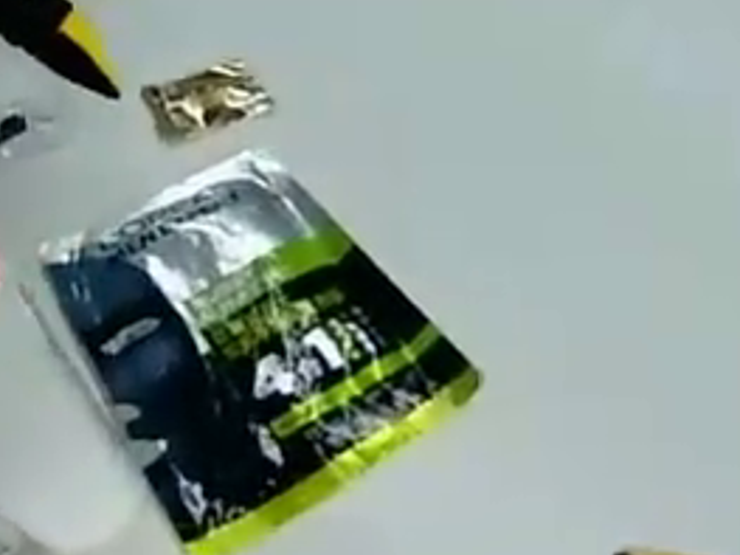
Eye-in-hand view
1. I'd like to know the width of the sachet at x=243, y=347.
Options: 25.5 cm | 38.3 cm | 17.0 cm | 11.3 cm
11.3 cm
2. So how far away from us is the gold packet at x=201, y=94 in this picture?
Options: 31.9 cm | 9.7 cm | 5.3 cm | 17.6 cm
31.9 cm
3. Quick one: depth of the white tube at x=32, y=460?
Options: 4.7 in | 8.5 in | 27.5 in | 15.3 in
4.7 in
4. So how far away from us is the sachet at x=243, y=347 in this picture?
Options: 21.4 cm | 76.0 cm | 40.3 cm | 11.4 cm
21.4 cm
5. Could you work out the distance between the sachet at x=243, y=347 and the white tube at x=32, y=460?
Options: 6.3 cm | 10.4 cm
10.4 cm
